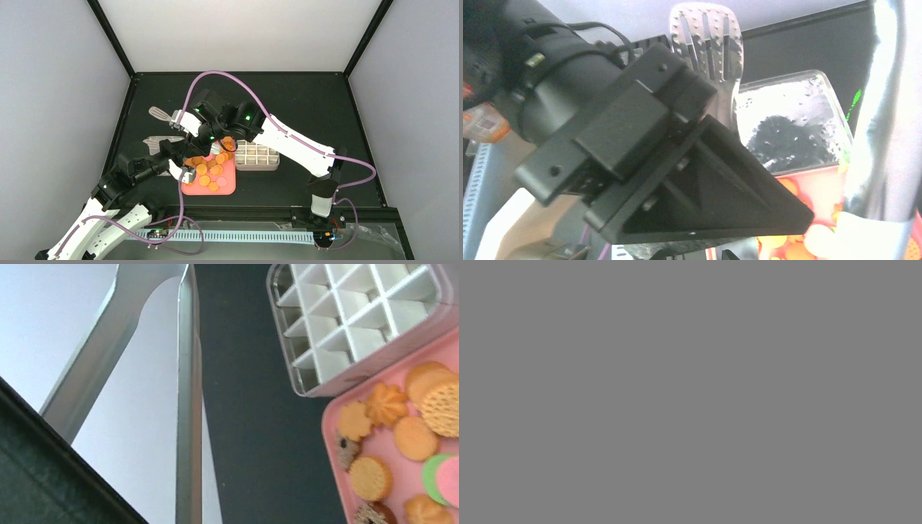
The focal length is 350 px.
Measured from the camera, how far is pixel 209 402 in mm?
762

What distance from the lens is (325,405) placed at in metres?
0.453

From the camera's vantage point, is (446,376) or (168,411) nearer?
(446,376)

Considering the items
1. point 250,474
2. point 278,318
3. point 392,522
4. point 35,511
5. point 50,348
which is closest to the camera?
point 35,511

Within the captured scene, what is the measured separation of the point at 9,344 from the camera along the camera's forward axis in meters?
0.674

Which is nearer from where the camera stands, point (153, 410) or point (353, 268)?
point (353, 268)

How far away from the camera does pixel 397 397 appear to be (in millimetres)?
351

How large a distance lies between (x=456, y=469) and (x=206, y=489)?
528 millimetres

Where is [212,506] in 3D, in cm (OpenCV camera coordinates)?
(-3.7, 24.2, 73.5)

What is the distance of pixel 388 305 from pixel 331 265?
9.3 cm

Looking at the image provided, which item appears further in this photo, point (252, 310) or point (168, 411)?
point (168, 411)

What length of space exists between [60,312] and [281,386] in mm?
537

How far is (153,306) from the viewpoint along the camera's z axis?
0.882 meters

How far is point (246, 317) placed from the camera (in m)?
0.629

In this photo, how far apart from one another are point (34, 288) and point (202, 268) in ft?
1.252

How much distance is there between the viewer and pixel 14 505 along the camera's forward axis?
5.6 centimetres

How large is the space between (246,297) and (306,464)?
0.310 m

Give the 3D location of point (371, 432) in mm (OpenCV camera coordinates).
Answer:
(145, 40, 374)

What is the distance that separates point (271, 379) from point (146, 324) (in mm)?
426

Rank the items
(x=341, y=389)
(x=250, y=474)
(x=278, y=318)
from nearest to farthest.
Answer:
(x=341, y=389) < (x=278, y=318) < (x=250, y=474)

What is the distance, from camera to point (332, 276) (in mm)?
379

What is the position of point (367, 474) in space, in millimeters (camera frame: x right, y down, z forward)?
(143, 84, 376)

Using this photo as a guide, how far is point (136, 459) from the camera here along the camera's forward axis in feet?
2.306
